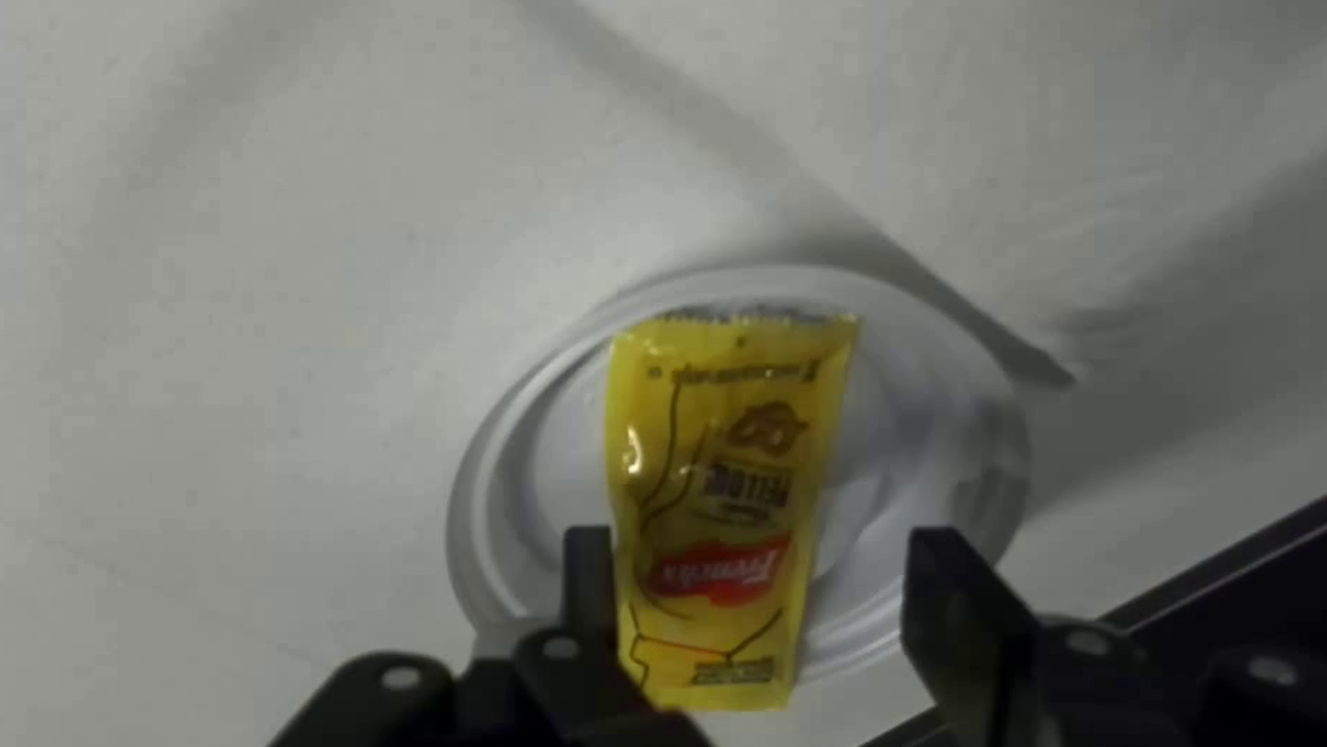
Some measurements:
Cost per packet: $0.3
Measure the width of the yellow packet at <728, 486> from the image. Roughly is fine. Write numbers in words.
four centimetres
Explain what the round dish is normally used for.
It is normally used for holding food or small items.
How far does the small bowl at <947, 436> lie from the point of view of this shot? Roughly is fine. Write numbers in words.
eighteen centimetres
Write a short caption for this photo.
Mustard packet on a round dish
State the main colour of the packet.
The packet is mainly yellow.
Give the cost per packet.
The cost per packet is $0.3.
